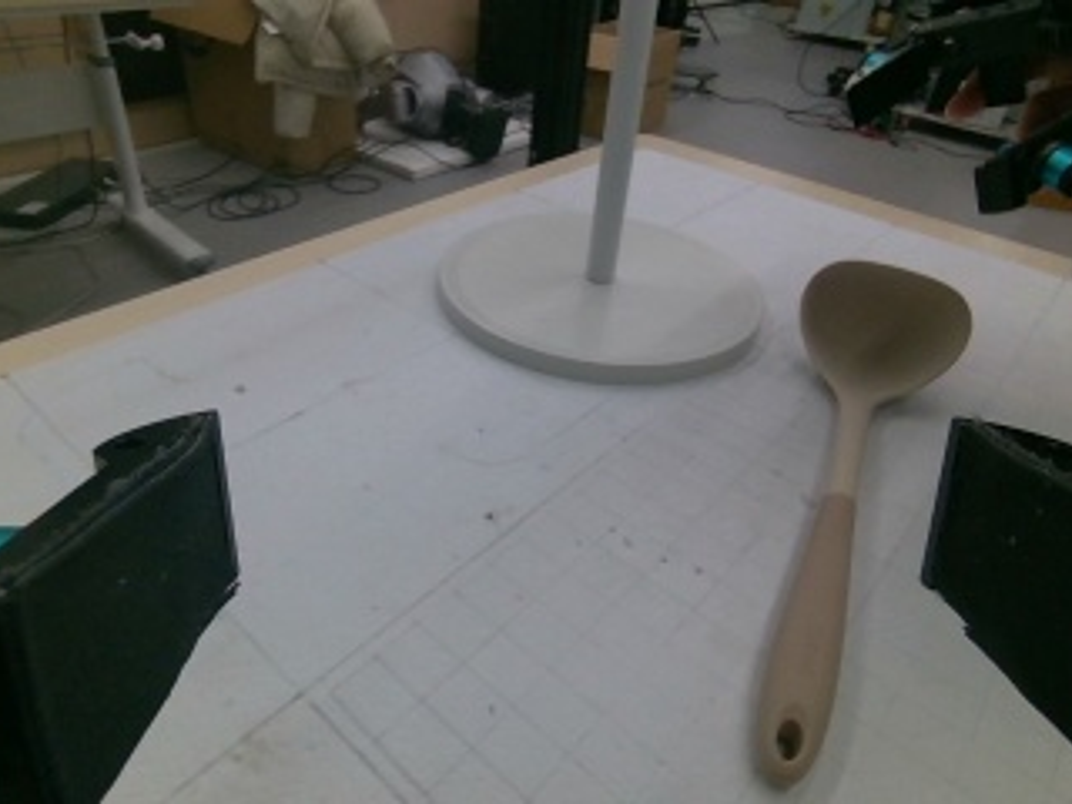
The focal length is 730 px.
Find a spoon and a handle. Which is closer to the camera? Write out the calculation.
Spoon: pixel (882, 316), depth ≈ 40.0 cm
Handle: pixel (805, 661), depth ≈ 24.8 cm
Compare the depths: 24.8 < 40.0
Closer to the camera: handle
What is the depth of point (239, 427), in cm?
35.6
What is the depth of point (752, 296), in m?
0.467
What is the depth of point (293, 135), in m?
2.268
